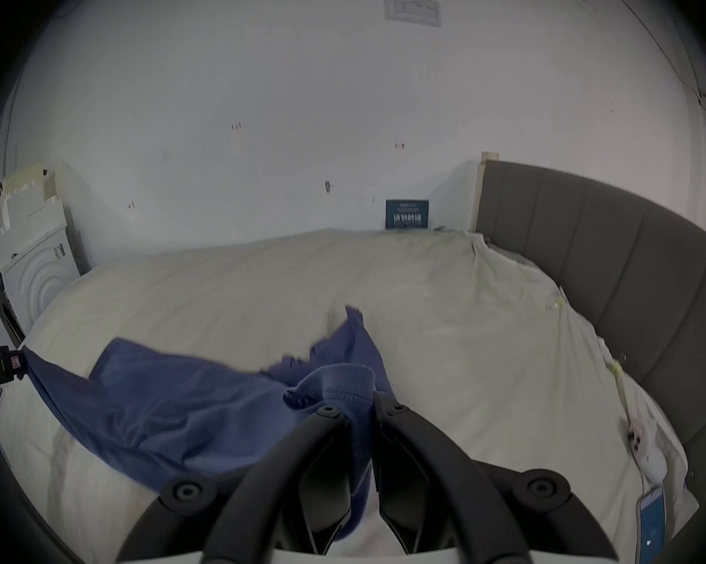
<question>Is the spot at (336, 267) at a shallower depth than the spot at (316, 143)?</question>
<answer>Yes</answer>
<question>Tell me the distance from the viewpoint to the spot at (290, 220).</question>
<answer>908 millimetres</answer>
<question>does the spot at (554, 417) sit closer to the lens than the spot at (422, 179) does</question>
<answer>Yes</answer>
<question>How far away does the spot at (543, 415) sit from the point where this was shot?</question>
<answer>206 millimetres</answer>
<question>Kindly provide the distance between the spot at (554, 417) and the spot at (422, 179).</question>
<answer>877 millimetres</answer>
